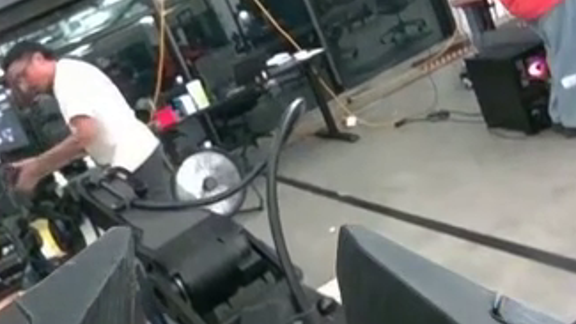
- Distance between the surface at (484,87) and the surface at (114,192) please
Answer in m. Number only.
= 3.568
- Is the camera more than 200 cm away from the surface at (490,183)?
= Yes
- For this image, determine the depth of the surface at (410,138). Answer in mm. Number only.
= 4372
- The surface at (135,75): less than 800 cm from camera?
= Yes
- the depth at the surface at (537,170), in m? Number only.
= 3.162
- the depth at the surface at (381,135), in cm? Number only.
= 467.7
